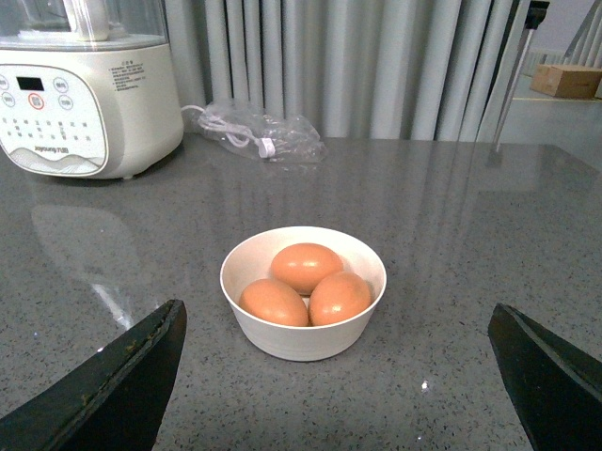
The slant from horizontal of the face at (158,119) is 90°.
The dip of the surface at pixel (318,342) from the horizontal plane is 77°.
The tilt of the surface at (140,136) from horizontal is 89°.
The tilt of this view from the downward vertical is 60°.
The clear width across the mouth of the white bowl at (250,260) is 0.110 meters.
